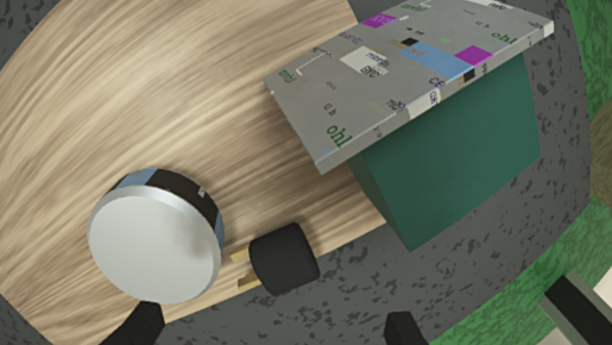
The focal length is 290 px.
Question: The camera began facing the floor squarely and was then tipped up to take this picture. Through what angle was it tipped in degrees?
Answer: 23

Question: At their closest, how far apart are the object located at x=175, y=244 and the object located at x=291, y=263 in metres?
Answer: 0.006

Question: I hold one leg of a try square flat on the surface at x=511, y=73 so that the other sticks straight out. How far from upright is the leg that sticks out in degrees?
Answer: 0

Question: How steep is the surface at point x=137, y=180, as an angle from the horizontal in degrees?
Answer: 90

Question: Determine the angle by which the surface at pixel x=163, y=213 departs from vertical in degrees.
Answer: 90

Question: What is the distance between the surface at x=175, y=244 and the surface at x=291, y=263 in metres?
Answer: 0.066

